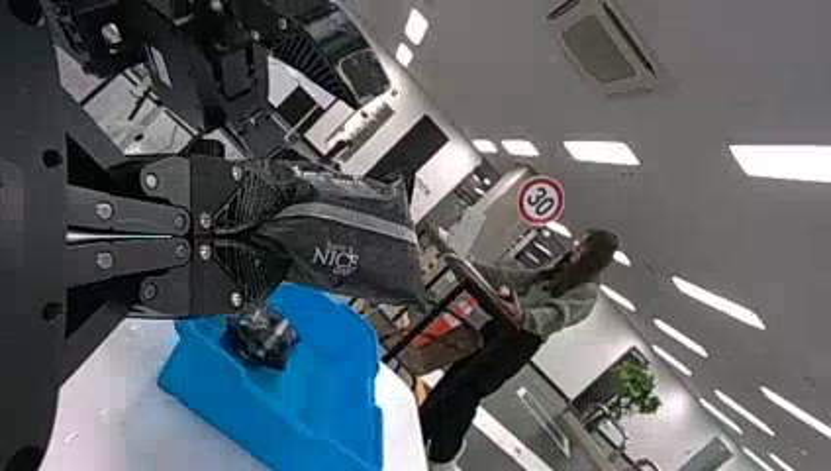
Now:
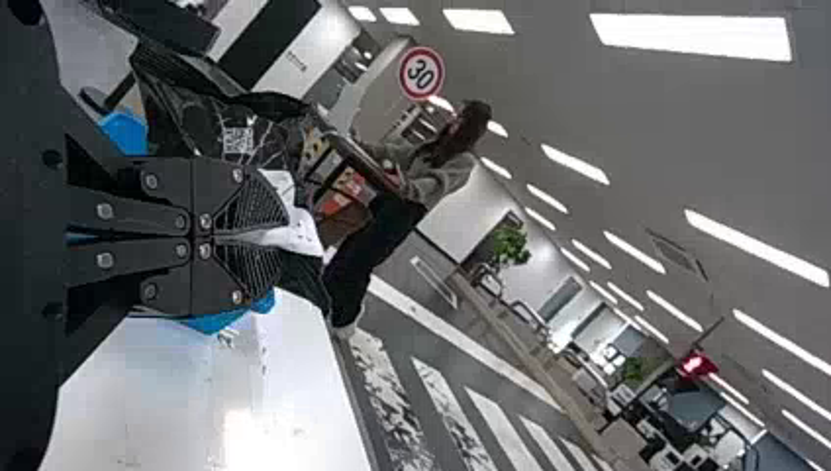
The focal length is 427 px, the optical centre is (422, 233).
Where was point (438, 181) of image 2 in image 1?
[557, 311]
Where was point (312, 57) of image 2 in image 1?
[435, 183]
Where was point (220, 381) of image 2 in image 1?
out of view
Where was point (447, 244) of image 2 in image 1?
[560, 378]
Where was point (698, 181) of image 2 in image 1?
out of view
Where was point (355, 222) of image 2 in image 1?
[465, 348]
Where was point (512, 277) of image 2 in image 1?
[637, 428]
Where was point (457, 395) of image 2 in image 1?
out of view
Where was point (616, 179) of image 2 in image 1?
[771, 324]
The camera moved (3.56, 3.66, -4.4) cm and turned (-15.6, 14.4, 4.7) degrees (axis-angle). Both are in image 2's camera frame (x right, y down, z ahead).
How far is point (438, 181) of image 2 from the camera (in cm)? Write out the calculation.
Match in image 1: (557, 311)
Lens distortion: small
Without the rotation = (557, 311) rotated by (15.6, -14.4, -4.7) degrees = (445, 186)
Parallax in x = 445 - 438 = 7 px, too small to triangulate
Depth ≈ 227.5 cm
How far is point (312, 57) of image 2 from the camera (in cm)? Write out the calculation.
Match in image 1: (435, 183)
Lens distortion: small
Without the rotation = (435, 183) rotated by (15.6, -14.4, -4.7) degrees = (313, 58)
Parallax in x = 313 - 312 = 1 px, too small to triangulate
Depth ≈ 628.6 cm
